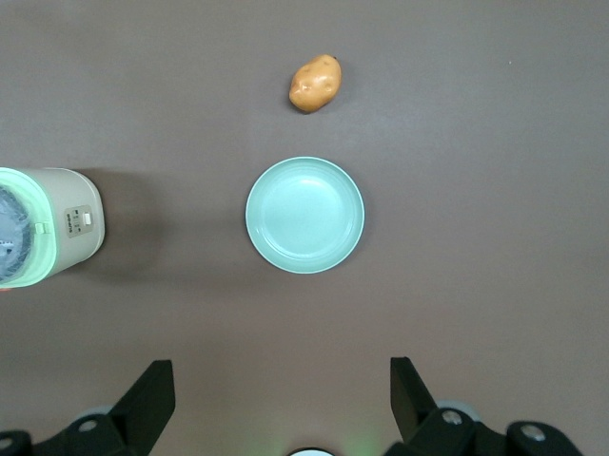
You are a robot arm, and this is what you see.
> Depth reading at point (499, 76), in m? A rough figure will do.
0.60 meters
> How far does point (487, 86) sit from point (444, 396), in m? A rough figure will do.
0.56 meters
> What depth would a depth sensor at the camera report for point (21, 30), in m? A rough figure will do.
0.58 meters
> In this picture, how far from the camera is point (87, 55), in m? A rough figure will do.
0.59 meters
